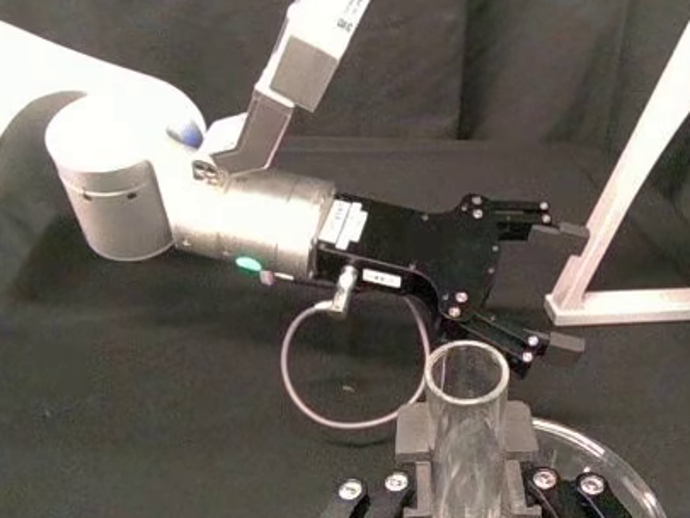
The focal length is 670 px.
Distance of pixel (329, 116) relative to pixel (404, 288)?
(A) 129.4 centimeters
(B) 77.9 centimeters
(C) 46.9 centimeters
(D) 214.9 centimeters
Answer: (C) 46.9 centimeters
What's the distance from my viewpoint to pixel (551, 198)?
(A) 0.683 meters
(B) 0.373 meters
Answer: (A) 0.683 meters
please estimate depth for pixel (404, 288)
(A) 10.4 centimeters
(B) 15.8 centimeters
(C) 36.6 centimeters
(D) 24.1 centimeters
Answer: (C) 36.6 centimeters
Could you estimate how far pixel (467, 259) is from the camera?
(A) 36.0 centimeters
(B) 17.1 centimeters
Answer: (A) 36.0 centimeters
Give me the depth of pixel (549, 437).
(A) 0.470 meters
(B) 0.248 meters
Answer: (B) 0.248 meters
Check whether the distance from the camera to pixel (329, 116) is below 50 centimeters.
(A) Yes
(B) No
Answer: (B) No
